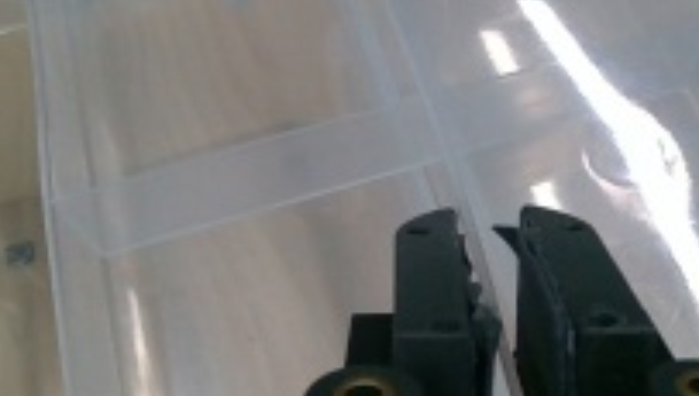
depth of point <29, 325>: 12.3 in
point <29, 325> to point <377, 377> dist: 10.8 in
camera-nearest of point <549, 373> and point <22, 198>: point <549, 373>
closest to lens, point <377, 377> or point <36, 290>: point <377, 377>
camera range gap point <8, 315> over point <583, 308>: 9.3 in
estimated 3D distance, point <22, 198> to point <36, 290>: 1.8 in
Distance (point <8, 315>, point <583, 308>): 11.4 in
